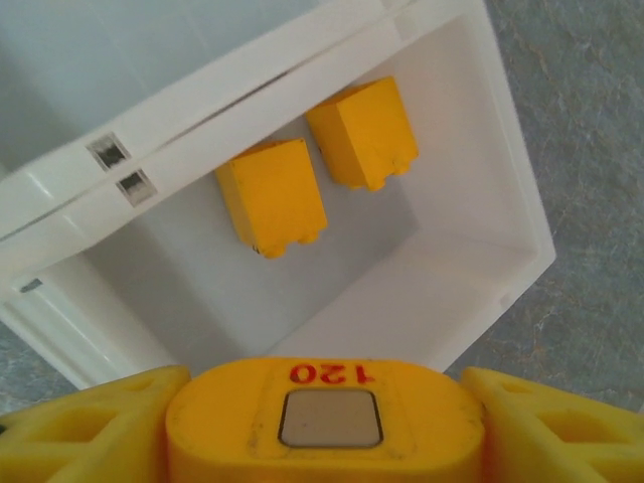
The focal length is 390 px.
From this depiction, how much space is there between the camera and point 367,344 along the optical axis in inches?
6.70

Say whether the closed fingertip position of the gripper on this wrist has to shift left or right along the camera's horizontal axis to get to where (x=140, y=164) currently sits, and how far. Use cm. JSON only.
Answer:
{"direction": "left", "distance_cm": 4.3}

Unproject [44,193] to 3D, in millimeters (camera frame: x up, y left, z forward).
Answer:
(10, 60, 83)

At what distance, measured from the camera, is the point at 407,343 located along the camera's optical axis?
15.9 centimetres

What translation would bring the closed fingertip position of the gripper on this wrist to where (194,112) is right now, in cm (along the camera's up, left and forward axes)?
(6.5, 3.2, 0.1)

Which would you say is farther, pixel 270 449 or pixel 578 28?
pixel 578 28

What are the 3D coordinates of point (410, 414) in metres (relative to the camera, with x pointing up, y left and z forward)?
(-0.033, -0.016, 0.073)

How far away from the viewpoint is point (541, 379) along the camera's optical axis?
0.32m

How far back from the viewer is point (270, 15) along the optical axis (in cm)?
17.3

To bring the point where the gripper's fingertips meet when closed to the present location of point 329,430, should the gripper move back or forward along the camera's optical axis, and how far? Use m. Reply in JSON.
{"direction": "back", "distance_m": 0.026}

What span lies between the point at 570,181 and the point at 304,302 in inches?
9.09

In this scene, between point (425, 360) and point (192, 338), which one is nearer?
point (425, 360)

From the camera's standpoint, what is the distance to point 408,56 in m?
0.15

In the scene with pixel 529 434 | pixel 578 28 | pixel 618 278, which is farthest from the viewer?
pixel 618 278

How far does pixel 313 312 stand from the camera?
0.683 ft

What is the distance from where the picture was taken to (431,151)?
0.596 ft

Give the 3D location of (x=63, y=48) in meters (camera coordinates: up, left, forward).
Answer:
(0.069, 0.096, 0.142)

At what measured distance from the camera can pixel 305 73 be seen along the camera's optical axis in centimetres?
10.6

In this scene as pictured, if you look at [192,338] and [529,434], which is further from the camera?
[192,338]

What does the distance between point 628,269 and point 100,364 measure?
16.62 inches

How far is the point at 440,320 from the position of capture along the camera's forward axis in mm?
161

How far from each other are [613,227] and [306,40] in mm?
346

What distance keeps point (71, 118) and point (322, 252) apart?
0.12 m

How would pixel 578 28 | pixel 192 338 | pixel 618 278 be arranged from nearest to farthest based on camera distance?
pixel 192 338 → pixel 578 28 → pixel 618 278

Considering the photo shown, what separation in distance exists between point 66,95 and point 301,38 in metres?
0.10

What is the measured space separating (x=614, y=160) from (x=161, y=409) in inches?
14.82

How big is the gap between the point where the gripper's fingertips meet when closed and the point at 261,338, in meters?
0.11
